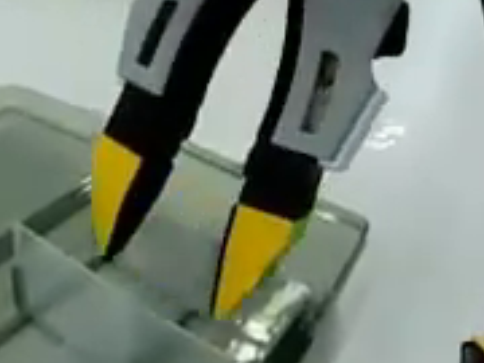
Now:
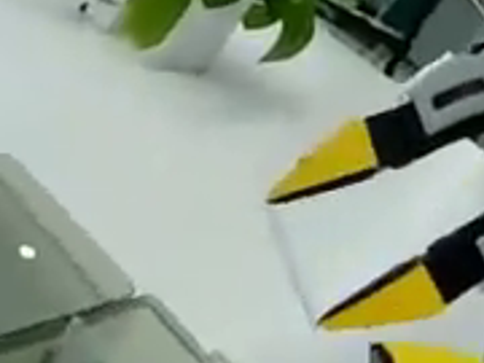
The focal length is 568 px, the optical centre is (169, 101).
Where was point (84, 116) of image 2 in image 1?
[70, 39]
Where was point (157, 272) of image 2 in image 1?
hidden
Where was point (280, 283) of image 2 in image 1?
hidden
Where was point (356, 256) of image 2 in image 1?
hidden
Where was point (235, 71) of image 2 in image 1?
out of view
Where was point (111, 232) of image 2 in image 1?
hidden
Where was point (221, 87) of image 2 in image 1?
out of view
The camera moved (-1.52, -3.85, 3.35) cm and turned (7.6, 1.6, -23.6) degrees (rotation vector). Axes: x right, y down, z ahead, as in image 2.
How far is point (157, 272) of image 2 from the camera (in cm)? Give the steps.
In image 1: hidden, so can't triangulate
Depth ~ 34.3 cm
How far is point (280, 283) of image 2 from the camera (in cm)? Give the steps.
In image 1: hidden, so can't triangulate
Depth ~ 40.1 cm
